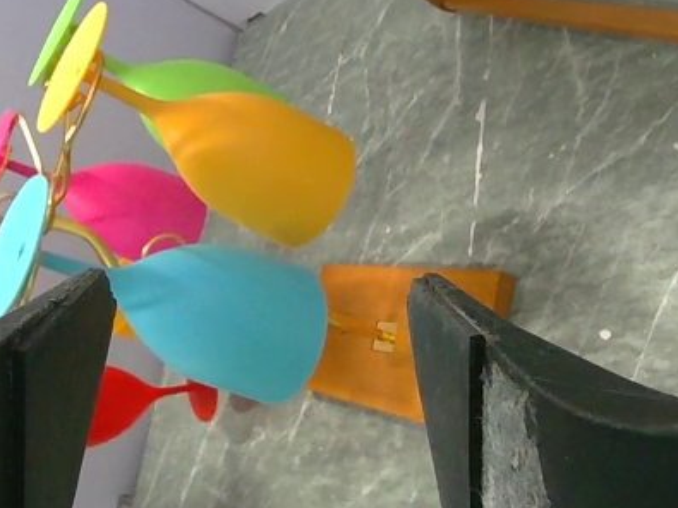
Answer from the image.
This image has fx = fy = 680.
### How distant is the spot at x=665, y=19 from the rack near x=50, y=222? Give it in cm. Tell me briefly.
Just about 41.1 centimeters.

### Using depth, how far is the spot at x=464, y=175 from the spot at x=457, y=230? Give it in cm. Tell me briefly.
Around 5.0 centimeters.

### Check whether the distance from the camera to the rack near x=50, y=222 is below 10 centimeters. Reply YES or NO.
NO

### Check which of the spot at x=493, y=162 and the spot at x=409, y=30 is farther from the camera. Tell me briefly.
That would be the spot at x=409, y=30.

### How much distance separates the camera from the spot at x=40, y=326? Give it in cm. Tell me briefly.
Maybe 10.5 centimeters.

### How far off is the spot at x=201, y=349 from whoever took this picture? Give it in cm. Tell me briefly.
Approximately 34.5 centimeters.

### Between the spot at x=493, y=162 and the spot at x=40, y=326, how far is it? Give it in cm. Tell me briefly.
roughly 50.0 centimeters

